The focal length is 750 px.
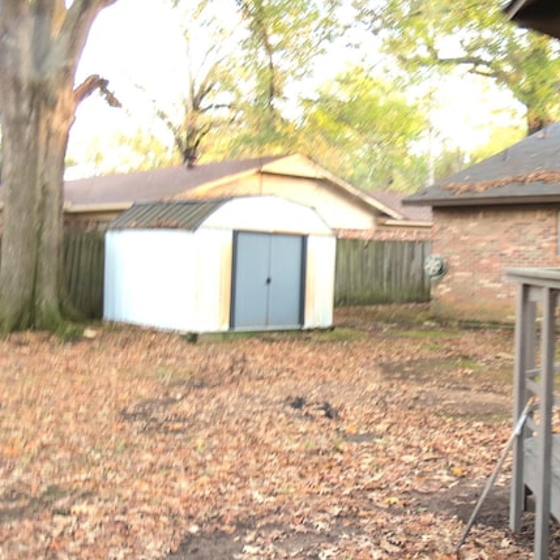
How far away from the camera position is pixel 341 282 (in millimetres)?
22332

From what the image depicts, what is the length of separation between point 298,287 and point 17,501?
35.5 feet

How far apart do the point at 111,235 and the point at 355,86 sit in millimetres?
7494

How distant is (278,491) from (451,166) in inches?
2048

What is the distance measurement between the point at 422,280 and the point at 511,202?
835cm

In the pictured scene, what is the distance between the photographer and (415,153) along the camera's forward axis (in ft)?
127

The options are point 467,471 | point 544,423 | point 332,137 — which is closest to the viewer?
point 544,423

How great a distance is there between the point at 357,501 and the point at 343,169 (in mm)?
39716

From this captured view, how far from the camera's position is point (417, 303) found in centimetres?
2351

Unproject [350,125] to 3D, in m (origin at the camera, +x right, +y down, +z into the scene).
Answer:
(1.98, -4.32, 21.02)

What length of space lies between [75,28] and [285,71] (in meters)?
5.43

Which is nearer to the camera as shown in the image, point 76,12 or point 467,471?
point 467,471

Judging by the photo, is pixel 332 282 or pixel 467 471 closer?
pixel 467 471

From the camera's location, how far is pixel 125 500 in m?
5.35

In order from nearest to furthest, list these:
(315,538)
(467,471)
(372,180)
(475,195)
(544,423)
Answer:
(544,423), (315,538), (467,471), (475,195), (372,180)

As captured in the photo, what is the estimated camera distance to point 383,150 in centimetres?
2488

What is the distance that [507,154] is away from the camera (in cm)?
1779

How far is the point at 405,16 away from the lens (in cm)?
1367

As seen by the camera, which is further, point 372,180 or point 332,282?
point 372,180

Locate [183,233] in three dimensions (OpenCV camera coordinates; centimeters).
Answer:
(-179, -88, 1421)

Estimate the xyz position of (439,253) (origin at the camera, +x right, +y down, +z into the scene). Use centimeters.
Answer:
(373, -61, 1741)

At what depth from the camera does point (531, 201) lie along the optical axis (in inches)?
612

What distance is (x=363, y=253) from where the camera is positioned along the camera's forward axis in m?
22.8
